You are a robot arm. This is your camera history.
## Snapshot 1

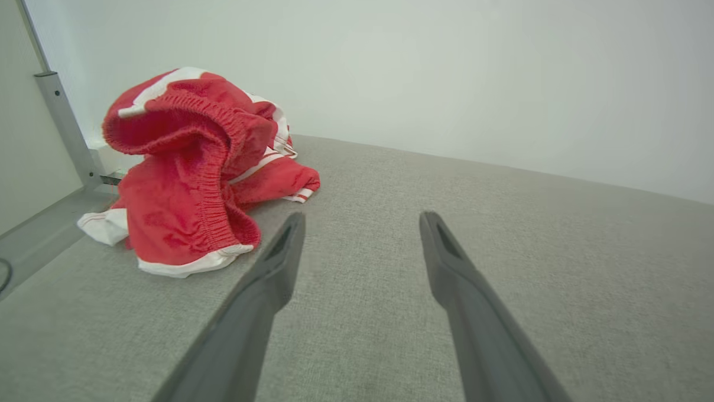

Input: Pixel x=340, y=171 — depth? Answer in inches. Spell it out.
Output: Fifteen inches.
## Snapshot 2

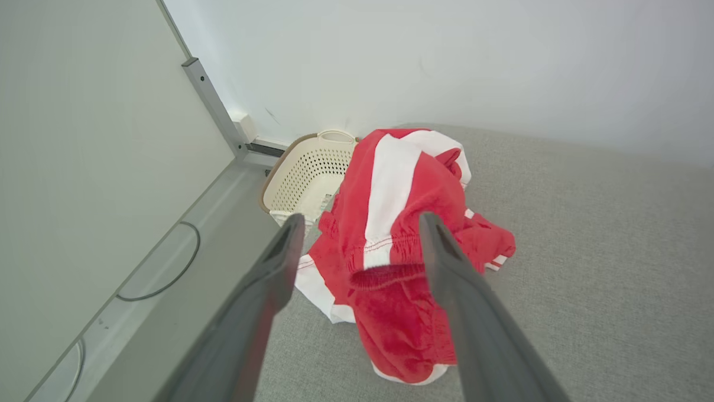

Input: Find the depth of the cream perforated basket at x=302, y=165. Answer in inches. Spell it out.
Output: Thirty-four inches.
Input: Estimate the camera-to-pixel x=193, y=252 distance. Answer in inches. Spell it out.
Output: Thirty-four inches.
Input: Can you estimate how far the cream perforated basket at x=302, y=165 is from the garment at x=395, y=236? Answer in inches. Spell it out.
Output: Twenty-eight inches.
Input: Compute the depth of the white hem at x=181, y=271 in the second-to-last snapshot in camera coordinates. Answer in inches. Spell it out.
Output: Eight inches.
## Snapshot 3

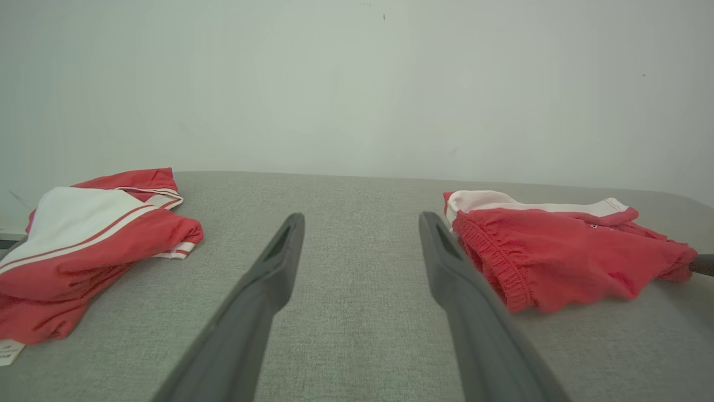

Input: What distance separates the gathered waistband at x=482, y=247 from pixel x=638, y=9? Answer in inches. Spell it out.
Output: Twenty-six inches.
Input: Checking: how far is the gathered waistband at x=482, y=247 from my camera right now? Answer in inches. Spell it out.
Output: Nine inches.
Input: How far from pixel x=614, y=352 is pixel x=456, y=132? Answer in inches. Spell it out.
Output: Twenty inches.
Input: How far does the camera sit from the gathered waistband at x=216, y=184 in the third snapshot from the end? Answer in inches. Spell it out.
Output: Eight inches.
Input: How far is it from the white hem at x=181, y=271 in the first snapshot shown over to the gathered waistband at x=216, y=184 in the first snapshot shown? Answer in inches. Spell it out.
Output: Three inches.
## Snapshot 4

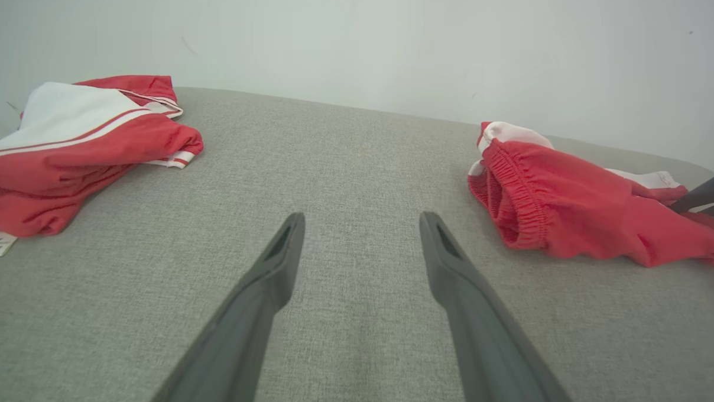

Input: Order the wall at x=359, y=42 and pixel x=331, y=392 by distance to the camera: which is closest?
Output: Pixel x=331, y=392.
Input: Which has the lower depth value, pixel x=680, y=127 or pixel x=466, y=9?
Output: Pixel x=466, y=9.
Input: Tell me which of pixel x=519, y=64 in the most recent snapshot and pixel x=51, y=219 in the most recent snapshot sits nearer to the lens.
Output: Pixel x=51, y=219 in the most recent snapshot.
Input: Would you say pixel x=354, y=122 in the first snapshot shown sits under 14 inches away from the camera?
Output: No.
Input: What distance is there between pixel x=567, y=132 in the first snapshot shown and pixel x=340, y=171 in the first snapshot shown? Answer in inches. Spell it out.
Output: Twenty inches.
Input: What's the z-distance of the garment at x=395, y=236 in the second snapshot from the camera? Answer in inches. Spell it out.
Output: Seven inches.
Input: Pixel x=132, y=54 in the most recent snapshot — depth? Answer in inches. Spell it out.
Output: Twenty-three inches.
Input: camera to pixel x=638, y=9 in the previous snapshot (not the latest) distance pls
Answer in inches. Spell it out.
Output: Twenty-one inches.
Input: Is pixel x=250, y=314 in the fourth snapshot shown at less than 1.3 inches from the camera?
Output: No.
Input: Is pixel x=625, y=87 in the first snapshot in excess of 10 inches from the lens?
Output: Yes.
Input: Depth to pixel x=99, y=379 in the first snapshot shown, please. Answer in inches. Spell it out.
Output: Seven inches.
